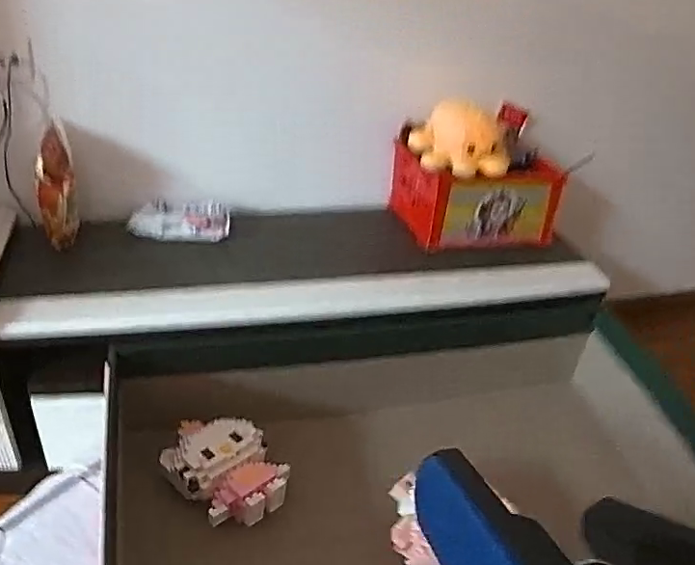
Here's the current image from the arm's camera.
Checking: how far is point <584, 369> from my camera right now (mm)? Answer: Point <584, 369> sits about 352mm away.
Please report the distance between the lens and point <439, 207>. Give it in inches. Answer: Maybe 44.6in.
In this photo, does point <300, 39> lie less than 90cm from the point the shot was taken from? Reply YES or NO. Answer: NO
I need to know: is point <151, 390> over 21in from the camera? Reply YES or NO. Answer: NO
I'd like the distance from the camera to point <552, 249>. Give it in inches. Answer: About 49.2in.
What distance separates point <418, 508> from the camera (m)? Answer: I'd say 0.115m.
